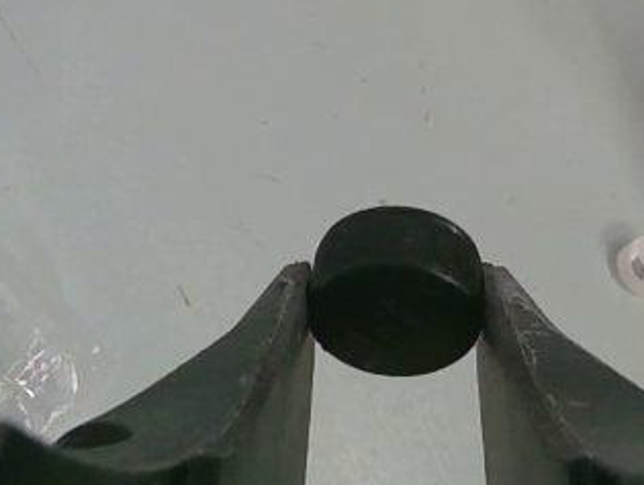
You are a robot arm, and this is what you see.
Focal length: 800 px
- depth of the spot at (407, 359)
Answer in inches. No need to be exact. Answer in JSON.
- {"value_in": 6}
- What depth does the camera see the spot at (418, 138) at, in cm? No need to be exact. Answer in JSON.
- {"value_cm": 40}
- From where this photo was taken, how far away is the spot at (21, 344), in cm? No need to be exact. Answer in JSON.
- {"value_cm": 31}
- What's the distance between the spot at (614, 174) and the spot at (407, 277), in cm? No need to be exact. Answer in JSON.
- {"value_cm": 35}
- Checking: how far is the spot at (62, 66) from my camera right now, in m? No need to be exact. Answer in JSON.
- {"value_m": 0.35}
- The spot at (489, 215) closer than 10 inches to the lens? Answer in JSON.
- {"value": false}
